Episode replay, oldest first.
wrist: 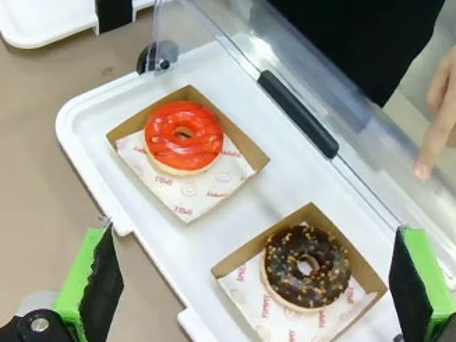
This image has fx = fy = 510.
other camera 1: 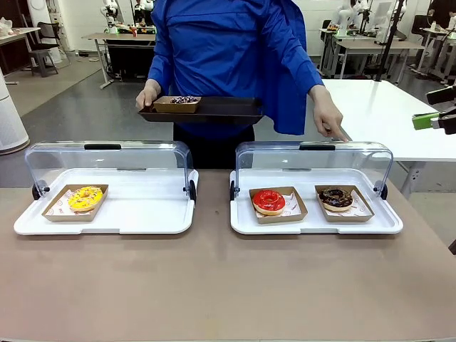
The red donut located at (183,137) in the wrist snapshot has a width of 9.0 centimeters.
